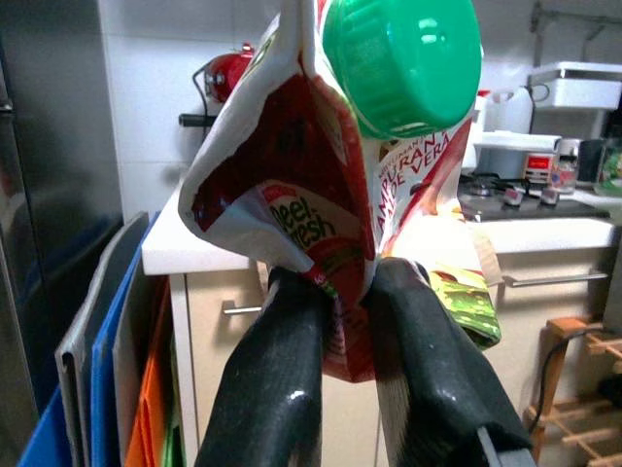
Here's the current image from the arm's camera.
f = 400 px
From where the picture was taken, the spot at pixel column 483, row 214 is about 654mm away.
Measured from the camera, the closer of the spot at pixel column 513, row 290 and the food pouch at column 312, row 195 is the food pouch at column 312, row 195.
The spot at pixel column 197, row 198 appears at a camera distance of 73mm.
